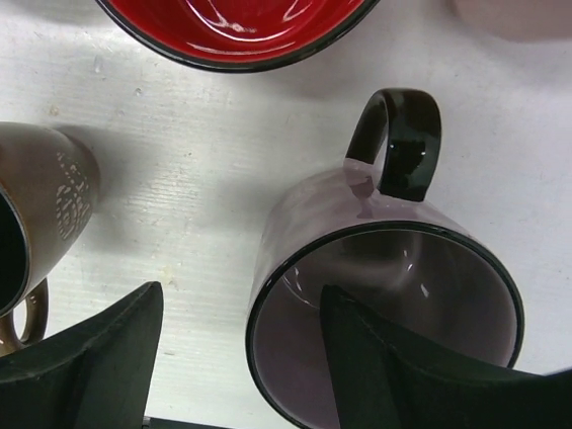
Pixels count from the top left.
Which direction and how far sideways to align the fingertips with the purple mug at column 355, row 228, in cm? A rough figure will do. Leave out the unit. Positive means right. 3
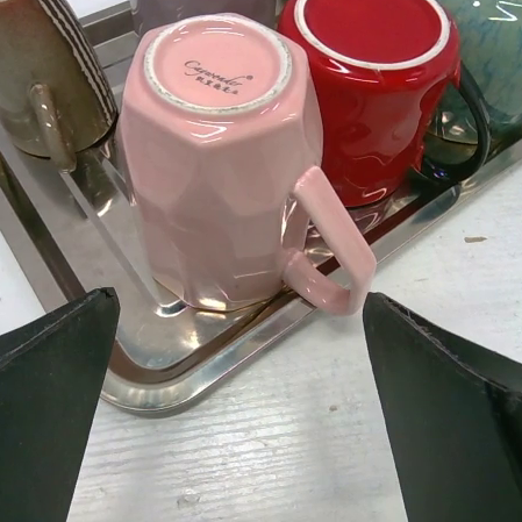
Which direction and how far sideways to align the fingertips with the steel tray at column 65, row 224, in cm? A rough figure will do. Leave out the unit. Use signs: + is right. -10
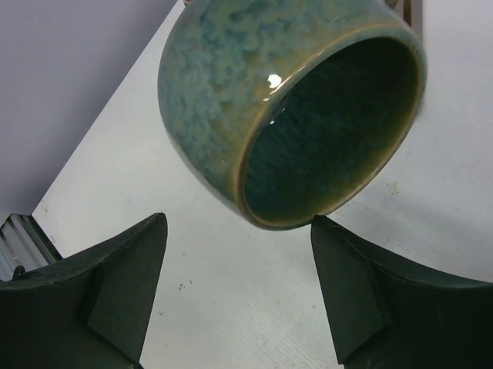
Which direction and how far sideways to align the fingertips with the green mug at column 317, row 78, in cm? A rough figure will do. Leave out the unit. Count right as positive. 4
